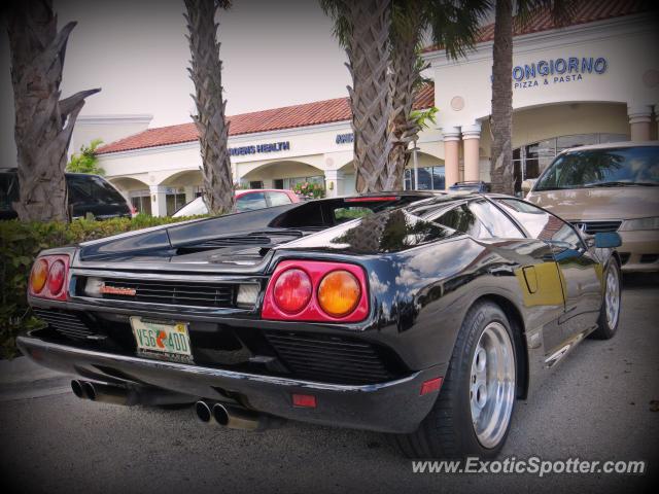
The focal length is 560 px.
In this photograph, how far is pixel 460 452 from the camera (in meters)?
2.30

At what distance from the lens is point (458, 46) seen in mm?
13078

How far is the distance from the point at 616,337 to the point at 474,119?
16755 millimetres

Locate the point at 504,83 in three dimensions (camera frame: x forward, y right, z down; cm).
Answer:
(1151, 360, -337)

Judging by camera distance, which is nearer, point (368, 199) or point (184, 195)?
point (368, 199)

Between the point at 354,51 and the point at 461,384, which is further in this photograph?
the point at 354,51

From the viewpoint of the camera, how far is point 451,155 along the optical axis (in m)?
21.0

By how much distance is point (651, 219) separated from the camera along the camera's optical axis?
20.7ft

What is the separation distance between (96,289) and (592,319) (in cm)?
323

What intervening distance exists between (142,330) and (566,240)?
2755 mm

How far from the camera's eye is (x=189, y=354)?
89.8 inches

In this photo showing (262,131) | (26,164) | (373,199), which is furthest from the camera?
(262,131)

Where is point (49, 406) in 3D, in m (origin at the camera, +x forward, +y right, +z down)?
(3.48, -1.75, 0.99)

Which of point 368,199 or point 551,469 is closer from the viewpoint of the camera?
point 551,469

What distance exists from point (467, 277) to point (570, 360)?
222 cm

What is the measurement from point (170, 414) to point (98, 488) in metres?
0.84

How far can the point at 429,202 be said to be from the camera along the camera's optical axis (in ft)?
9.75

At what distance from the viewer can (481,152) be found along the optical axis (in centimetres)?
2277

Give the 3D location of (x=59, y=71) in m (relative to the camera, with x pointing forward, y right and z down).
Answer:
(5.16, -2.50, -1.63)

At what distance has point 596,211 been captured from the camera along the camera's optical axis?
653 centimetres

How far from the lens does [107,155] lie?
1248 inches

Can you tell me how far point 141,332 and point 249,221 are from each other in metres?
1.41

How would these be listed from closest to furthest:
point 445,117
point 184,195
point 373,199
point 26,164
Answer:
point 373,199 → point 26,164 → point 445,117 → point 184,195
